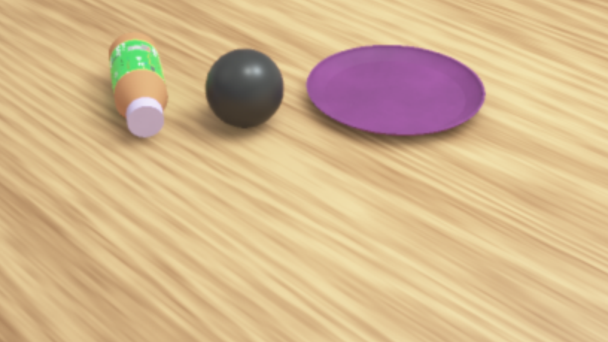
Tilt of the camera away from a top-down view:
55 degrees
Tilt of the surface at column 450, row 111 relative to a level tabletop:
2 degrees
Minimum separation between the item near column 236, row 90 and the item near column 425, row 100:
2.9 centimetres
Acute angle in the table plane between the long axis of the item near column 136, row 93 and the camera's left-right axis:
76 degrees
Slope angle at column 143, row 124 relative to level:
90 degrees
